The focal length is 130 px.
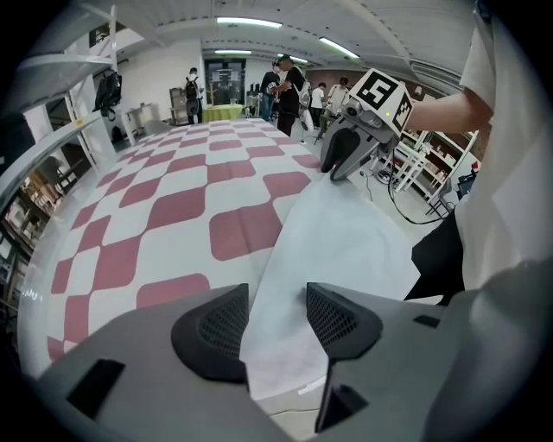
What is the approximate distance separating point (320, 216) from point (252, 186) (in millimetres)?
110

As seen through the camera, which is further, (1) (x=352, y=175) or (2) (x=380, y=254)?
(1) (x=352, y=175)

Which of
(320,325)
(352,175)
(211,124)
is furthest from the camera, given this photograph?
(352,175)

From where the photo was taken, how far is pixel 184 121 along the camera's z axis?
323.1cm

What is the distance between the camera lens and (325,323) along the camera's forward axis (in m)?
0.082

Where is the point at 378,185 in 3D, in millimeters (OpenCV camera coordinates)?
(1711, -581, 1847)

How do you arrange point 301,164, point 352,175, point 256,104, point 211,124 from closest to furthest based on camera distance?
1. point 301,164
2. point 211,124
3. point 352,175
4. point 256,104

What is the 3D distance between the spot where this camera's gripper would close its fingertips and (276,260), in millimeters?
23

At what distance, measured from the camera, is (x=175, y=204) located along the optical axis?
15.9 cm

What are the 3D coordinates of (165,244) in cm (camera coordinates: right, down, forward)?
(-12.7, 2.9, 12.1)

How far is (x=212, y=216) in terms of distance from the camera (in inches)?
6.02

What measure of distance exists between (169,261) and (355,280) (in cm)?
19.8

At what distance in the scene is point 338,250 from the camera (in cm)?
14.0

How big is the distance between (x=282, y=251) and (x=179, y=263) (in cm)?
10.8

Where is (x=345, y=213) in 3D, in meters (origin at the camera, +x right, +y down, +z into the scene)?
(0.101, -0.008, 0.180)

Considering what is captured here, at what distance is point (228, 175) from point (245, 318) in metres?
0.208

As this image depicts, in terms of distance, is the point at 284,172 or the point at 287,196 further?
the point at 284,172

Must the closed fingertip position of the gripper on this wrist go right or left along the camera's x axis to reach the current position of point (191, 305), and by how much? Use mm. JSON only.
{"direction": "left", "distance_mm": 58}

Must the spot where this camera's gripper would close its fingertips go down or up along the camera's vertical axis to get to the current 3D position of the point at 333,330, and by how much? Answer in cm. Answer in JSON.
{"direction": "down", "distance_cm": 2.5}

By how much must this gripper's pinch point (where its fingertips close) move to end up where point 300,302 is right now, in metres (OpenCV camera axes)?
(0.013, 0.021, -0.006)

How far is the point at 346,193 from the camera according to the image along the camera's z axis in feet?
0.695

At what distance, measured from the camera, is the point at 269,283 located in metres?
0.113

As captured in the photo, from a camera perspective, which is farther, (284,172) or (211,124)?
(211,124)

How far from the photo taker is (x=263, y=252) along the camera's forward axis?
13.1 cm

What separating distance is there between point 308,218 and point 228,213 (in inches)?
4.01

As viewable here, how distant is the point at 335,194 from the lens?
0.206 m

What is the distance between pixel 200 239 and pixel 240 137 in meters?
0.341
